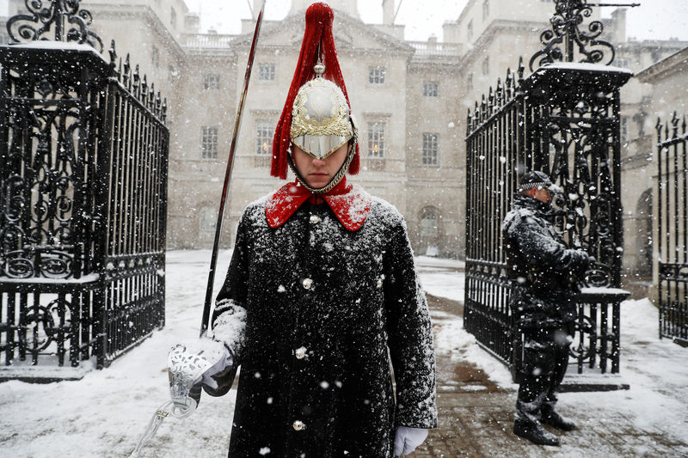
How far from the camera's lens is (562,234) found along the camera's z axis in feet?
15.4

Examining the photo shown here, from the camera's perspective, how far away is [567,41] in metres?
5.59

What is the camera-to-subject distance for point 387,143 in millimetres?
28422

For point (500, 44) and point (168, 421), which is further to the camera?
point (500, 44)

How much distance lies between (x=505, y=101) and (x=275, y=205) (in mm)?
5161

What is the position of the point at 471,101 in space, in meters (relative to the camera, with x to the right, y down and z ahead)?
(9.03, -9.00, 31.08)

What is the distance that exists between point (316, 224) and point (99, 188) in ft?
14.4

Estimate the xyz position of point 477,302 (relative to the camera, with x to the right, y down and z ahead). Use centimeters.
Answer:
(212, 116, 696)

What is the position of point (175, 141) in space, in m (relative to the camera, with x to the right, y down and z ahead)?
(-12.01, -6.27, 31.41)

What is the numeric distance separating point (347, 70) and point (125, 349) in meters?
25.4

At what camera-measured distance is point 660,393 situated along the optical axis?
4.91 m

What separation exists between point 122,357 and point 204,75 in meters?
30.3

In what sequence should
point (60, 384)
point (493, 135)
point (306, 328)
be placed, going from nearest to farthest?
point (306, 328) → point (60, 384) → point (493, 135)

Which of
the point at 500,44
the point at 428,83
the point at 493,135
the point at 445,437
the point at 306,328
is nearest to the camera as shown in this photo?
the point at 306,328

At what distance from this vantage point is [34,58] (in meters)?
4.87

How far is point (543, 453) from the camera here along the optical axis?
3559 mm

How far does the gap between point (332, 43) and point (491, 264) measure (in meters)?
5.14

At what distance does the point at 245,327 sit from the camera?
74.7 inches

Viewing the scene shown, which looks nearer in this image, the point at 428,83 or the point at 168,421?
the point at 168,421

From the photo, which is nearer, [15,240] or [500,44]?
[15,240]

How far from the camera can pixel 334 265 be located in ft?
5.88

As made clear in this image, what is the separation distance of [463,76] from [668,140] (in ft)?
88.6

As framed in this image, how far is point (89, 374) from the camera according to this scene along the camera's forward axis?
16.4 feet
